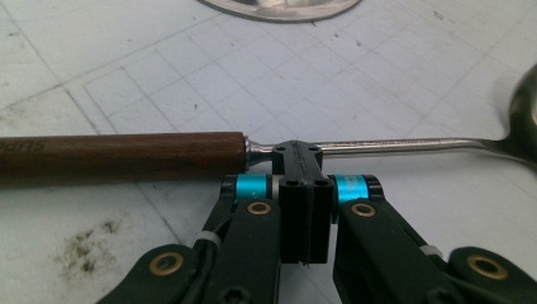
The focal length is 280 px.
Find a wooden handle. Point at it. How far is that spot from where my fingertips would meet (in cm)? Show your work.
Where the fingertips would meet: pixel (291, 170), depth ≈ 11.4 cm
Wooden handle: pixel (66, 160), depth ≈ 9.7 cm
Forward = object depth - fingertip depth = 9.7 - 11.4 = -1.7 cm
Right of the fingertips ≈ -8.1 cm
Down from the fingertips ≈ -0.4 cm
Straight-line distance = √(forward² + right² + down²) = √((-1.7)² + (-8.1)² + (-0.4)²) = 8.3 cm
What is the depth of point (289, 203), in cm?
7.3
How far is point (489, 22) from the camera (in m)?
0.189
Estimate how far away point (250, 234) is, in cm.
5.9
